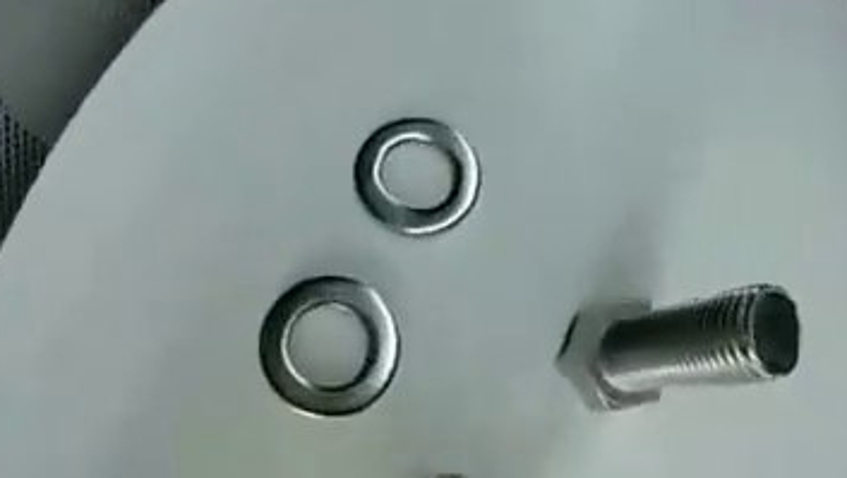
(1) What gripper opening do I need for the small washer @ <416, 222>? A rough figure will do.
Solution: 4 cm
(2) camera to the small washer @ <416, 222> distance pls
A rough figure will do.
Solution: 14 cm
